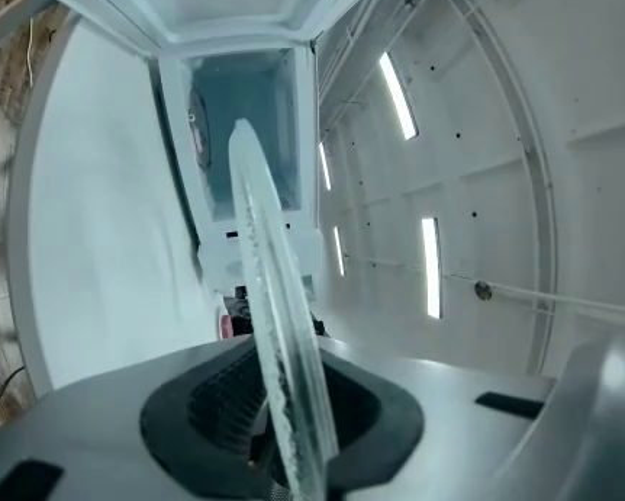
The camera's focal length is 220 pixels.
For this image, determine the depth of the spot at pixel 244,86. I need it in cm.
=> 43.2 centimeters.
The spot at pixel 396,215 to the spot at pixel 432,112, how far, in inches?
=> 73.9 inches.
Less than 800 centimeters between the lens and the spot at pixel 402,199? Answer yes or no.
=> Yes.
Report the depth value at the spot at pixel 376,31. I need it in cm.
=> 237.1 centimeters.
